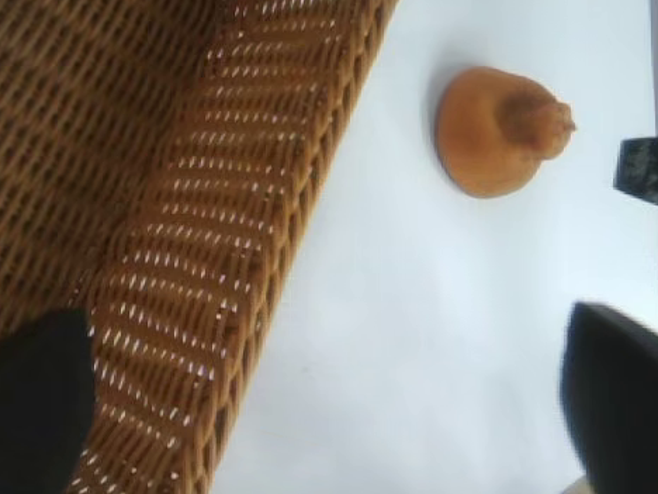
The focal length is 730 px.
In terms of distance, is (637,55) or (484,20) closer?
(484,20)

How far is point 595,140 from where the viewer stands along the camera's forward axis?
61.6 cm

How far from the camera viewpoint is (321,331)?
415 mm

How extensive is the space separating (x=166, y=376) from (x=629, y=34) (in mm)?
558

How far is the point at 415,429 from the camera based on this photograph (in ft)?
1.562

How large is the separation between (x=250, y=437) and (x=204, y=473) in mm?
142

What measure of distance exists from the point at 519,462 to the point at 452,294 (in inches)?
6.33

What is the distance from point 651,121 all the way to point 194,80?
520mm

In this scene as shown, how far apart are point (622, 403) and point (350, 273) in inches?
12.76

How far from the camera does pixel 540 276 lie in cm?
56.9

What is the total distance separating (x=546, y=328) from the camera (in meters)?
0.579

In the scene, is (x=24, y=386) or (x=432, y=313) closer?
(x=24, y=386)

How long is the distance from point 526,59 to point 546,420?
283mm

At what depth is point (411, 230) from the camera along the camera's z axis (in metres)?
0.461

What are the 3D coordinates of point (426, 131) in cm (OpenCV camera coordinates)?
(6.3, -7.5, 46.6)

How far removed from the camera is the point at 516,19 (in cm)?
52.5

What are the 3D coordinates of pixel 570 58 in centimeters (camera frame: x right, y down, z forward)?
(19.5, -15.3, 58.0)

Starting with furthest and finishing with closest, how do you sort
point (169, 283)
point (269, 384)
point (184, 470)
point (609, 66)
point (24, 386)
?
1. point (609, 66)
2. point (269, 384)
3. point (169, 283)
4. point (184, 470)
5. point (24, 386)

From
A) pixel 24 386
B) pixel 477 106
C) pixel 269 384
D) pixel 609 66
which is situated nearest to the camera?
pixel 24 386

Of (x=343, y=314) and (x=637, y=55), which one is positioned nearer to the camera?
(x=343, y=314)

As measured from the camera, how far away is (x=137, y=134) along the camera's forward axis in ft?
1.036

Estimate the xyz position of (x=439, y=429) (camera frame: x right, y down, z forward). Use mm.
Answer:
(74, 122, 494)

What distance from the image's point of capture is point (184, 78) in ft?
1.082
